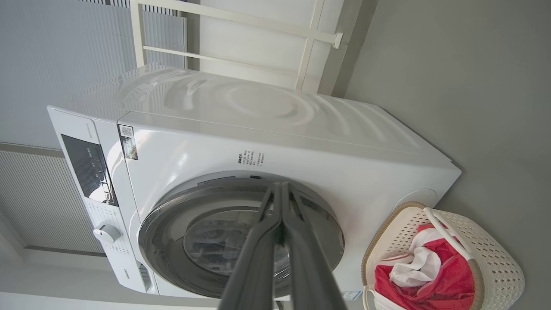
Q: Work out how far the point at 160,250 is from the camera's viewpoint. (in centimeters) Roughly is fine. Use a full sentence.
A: The picture puts the point at 160,250 at a depth of 49 cm.
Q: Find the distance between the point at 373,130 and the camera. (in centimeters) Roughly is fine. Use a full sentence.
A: Seen from the camera, the point at 373,130 lies at a depth of 55 cm.
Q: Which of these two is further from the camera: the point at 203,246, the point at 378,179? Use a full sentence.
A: For the point at 203,246 versus the point at 378,179, the deeper object is the point at 203,246.
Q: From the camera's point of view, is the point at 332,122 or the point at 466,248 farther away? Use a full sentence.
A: Given the point at 466,248 and the point at 332,122, the farther one from the lens is the point at 332,122.
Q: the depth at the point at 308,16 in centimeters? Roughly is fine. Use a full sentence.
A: The camera's distance to the point at 308,16 comes out to 108 cm.
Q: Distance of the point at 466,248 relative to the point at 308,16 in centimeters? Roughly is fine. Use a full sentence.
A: The Euclidean distance from the point at 308,16 to the point at 466,248 measures 116 cm.
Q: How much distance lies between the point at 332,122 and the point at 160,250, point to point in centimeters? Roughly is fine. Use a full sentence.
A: The segment joining the point at 332,122 and the point at 160,250 has a length of 53 cm.
